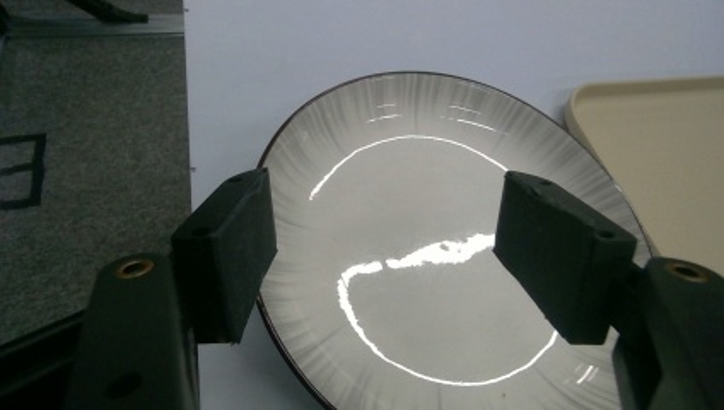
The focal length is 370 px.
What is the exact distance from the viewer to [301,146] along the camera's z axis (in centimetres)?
17.6

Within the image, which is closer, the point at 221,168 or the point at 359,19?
the point at 221,168

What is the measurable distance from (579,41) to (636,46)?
58mm

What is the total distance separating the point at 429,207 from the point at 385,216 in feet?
0.081

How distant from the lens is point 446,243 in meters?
0.182

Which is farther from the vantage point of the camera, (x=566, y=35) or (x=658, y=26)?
(x=658, y=26)

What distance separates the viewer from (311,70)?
0.234m

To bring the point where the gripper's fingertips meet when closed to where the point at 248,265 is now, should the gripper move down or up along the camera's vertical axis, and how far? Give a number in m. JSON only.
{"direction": "down", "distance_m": 0.019}

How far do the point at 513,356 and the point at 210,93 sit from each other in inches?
8.19

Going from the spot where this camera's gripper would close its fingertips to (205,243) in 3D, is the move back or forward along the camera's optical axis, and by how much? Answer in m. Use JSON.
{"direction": "back", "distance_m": 0.035}

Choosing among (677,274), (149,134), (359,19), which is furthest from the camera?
(149,134)

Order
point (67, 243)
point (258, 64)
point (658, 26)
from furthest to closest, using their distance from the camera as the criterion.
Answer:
point (67, 243) > point (658, 26) > point (258, 64)

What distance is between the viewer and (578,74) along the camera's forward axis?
278 millimetres

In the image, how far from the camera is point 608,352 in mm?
157

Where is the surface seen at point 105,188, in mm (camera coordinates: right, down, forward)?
(-614, -40, 878)

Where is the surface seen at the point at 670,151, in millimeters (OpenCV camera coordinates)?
(211, -37, 252)

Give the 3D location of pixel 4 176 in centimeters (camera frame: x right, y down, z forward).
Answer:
(-83.7, -6.7, 86.1)

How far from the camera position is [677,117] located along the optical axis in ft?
0.889

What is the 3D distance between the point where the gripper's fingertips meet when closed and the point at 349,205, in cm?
7.5

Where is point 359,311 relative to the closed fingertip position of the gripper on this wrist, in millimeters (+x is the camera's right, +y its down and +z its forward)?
(-6, 50, 50)

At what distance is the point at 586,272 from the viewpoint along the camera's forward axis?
0.252ft

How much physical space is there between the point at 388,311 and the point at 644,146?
0.718 feet

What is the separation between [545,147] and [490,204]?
0.046 meters

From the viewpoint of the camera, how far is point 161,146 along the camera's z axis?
0.957m

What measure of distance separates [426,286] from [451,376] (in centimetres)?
3.9

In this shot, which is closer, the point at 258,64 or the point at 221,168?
the point at 221,168

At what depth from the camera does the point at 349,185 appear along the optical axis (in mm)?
187
